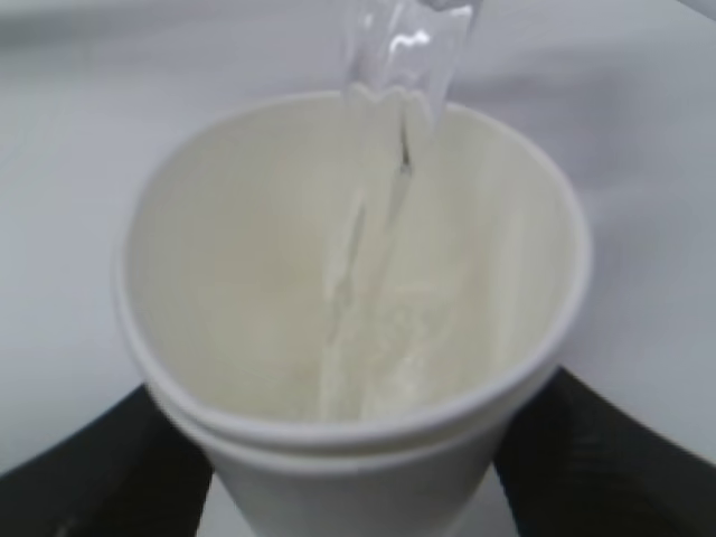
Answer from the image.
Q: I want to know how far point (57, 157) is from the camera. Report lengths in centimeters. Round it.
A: approximately 29 centimeters
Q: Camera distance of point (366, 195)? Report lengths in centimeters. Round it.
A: approximately 12 centimeters
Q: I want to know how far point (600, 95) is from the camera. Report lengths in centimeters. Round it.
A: approximately 34 centimeters
